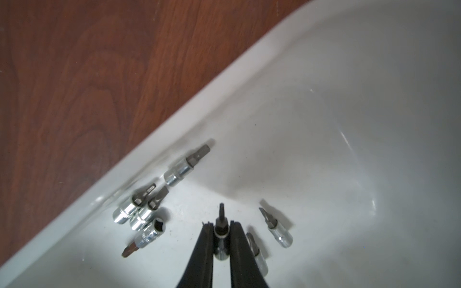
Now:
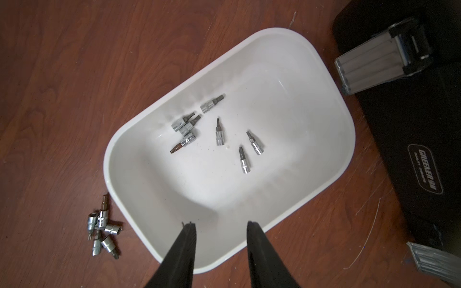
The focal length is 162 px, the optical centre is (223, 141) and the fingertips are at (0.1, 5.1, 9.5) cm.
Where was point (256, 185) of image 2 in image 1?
[276, 280]
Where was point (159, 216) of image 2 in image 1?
out of view
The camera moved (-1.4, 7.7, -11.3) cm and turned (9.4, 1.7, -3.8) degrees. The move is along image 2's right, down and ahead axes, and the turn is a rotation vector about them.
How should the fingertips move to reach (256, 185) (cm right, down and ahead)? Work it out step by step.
In image 1: (276, 280)
Lens distortion: small
Without the rotation = (276, 280) rotated by (-9.4, -1.7, 3.8) degrees = (268, 336)
Parallax in y = 336 - 185 = 151 px
Pixels from centre = 336 - 141 = 195 px
Depth = (focal length · move down - pixels from centre · move ahead) / parallax = (162 · 7.7 - 195 · (-11.3)) / 151 = (1247.4 - (-2203.5)) / 151 = 3450.9 / 151 = 22.9 cm
Right of the camera ≈ 4.7 cm
Down from the camera ≈ 5.7 cm
Offset = (right, down, depth) - fingertips = (4.7, 5.7, 22.9) - (0.1, 5.1, 9.5) = (4.6, 0.6, 13.4) cm
Would closing now pinch that exact spot? no
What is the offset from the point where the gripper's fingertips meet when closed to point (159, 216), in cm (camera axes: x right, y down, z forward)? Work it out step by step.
In image 1: out of view, so can't triangulate
Estimated depth ≈ 19.5 cm
Right of the camera ≈ -7.6 cm
Down from the camera ≈ 8.4 cm
Offset = (right, down, depth) - fingertips = (-7.6, 8.4, 19.5) - (0.1, 5.1, 9.5) = (-7.7, 3.3, 10.0) cm
Would closing now pinch that exact spot? no
